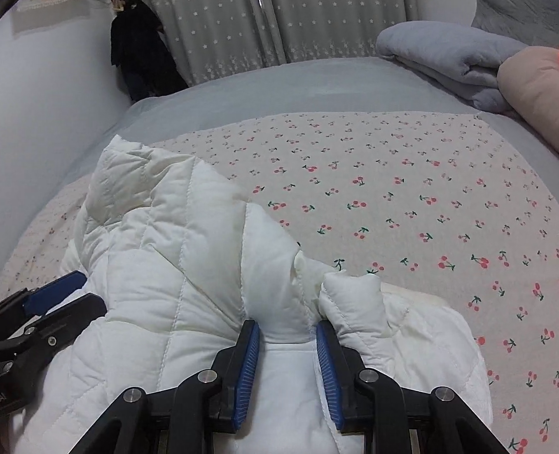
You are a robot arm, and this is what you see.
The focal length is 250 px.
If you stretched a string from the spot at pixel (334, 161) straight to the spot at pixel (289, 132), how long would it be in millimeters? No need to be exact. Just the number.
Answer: 145
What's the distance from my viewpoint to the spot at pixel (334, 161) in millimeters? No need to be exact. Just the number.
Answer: 338
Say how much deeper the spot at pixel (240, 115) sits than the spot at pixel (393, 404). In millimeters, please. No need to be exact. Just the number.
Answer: 534
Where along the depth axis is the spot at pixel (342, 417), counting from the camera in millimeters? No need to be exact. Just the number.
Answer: 55
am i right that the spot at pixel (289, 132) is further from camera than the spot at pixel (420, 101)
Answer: nope
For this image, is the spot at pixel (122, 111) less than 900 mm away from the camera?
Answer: nope
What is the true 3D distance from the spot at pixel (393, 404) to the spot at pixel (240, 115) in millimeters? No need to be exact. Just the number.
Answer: 638
